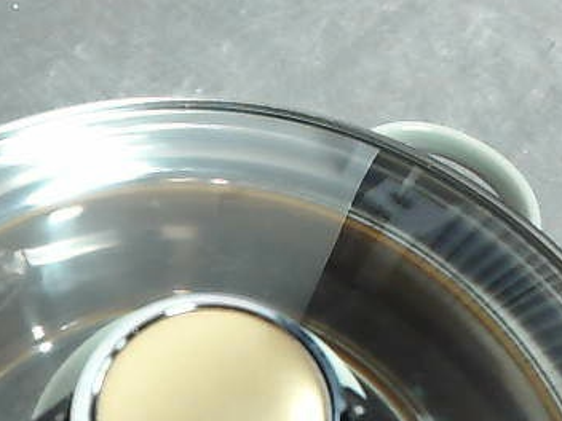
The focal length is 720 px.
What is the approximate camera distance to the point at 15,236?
21.0cm

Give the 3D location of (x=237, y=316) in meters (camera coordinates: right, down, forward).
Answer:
(-0.008, 0.019, 0.126)

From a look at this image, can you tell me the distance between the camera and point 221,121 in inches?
8.96

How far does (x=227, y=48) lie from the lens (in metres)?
0.443

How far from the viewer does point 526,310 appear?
0.704ft

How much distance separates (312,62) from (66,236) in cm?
26.1

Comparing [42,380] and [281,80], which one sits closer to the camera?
[42,380]

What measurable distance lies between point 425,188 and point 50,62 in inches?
10.74

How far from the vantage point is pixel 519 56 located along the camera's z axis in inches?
18.45

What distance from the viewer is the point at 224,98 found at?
42.1cm

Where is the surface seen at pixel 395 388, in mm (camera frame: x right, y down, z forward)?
(40, 62, 255)

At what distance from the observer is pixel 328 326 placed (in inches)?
10.07

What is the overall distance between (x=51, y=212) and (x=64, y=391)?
0.091 meters

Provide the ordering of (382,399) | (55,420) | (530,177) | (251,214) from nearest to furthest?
1. (55,420)
2. (251,214)
3. (382,399)
4. (530,177)

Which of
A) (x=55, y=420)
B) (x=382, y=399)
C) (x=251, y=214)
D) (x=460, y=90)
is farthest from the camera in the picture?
(x=460, y=90)

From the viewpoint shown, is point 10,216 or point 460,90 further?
point 460,90

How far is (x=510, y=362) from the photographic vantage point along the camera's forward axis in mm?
218

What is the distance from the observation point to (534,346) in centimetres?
21.3

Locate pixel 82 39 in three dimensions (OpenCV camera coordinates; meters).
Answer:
(-0.118, -0.102, 0.432)

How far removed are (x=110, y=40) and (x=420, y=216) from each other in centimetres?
27.3

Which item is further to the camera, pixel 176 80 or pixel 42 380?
pixel 176 80

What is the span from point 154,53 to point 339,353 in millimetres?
245
